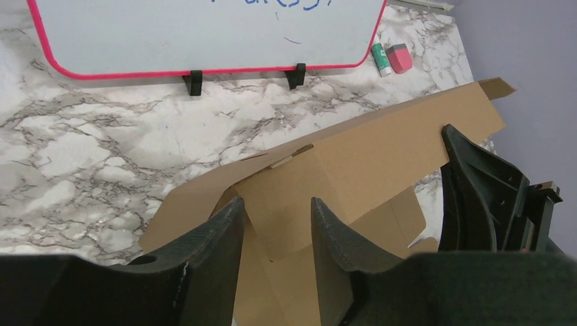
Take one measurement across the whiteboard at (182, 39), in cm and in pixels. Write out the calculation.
True span: about 41.1 cm
Opposite edges: (40, 39), (371, 39)
Span in the image = 371 - 40 = 331 px
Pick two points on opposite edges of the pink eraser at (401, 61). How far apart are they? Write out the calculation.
True span: about 5.3 cm
Opposite edges: (394, 45), (405, 71)
Span in the image = sqrt((405 - 394)^2 + (71 - 45)^2) = 28 px
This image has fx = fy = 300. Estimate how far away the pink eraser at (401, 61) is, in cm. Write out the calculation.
Distance from the camera = focal length * true span / span in the image = 300 * 5.3 / 28 = 56.8 cm
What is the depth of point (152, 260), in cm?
7.2
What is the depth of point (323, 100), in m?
0.471
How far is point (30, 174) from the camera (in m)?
0.271
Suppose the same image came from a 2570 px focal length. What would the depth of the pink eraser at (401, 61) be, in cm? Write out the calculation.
Distance from the camera = focal length * true span / span in the image = 2570 * 5.3 / 28 = 486.5 cm
